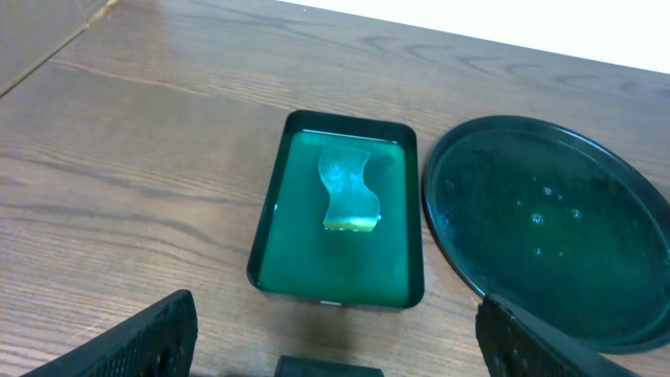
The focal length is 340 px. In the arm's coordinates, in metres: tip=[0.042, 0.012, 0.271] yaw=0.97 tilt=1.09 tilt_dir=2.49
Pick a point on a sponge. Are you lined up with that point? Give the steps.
Sponge: pixel (348, 193)
Spot straight below the gripper: below the picture
Error right in the picture ≈ 0.038 m
Error up in the picture ≈ 0.222 m
Picture right, in the arm's axes = (cos(yaw), sin(yaw)) = (cos(0.97), sin(0.97)) = (0.565, 0.825)
Picture up, in the arm's axes = (-sin(yaw), cos(yaw)) = (-0.825, 0.565)
Move = error right × picture right + error up × picture up = 0.038 × (0.565, 0.825) + 0.222 × (-0.825, 0.565) = (-0.162, 0.157) m
Goal = tip + move = (0.042, 0.012) + (-0.162, 0.157) = (-0.120, 0.169) m
Length of the move = √((-0.162)² + 0.157²) = 0.226 m
Lined up (within 0.02 m)? 0.226 ≥ 0.02, so no
